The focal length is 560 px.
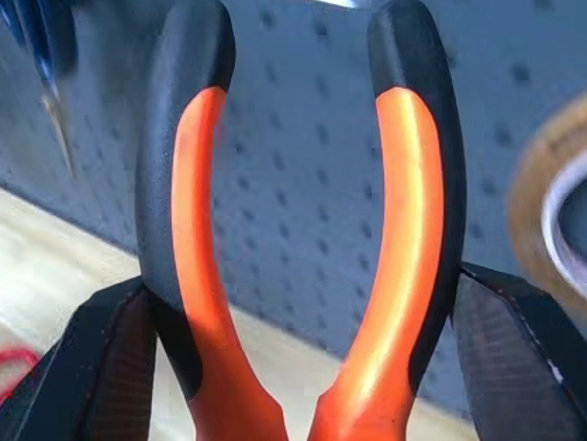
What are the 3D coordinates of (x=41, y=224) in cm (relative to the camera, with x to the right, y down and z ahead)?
(-21.8, 0.4, 46.7)

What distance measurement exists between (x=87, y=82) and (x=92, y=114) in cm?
2.6

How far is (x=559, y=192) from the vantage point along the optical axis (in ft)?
0.679

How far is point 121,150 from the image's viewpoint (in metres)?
0.352

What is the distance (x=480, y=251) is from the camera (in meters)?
0.252

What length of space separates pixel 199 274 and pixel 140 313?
0.037ft

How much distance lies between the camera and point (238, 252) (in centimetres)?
35.8

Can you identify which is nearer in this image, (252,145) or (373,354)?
(373,354)

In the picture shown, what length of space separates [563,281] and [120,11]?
0.772 ft

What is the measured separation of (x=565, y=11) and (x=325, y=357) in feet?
0.798

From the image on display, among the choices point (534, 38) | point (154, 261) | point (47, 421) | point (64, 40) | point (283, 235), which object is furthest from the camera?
point (283, 235)

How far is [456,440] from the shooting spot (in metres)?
0.317

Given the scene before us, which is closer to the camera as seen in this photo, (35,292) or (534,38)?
(534,38)

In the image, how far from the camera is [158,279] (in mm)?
87

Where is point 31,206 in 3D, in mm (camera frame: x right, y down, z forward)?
(-236, -13, 486)

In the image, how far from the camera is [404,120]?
9.6 centimetres

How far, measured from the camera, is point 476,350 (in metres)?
0.091

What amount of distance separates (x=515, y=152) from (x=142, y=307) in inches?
6.77

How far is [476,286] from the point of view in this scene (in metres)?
0.090

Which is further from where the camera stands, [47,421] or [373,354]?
[373,354]

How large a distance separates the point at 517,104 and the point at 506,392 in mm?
148

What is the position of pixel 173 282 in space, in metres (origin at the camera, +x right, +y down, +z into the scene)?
(-0.019, 0.010, 0.086)

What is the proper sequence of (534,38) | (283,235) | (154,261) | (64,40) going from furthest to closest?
1. (283,235)
2. (64,40)
3. (534,38)
4. (154,261)
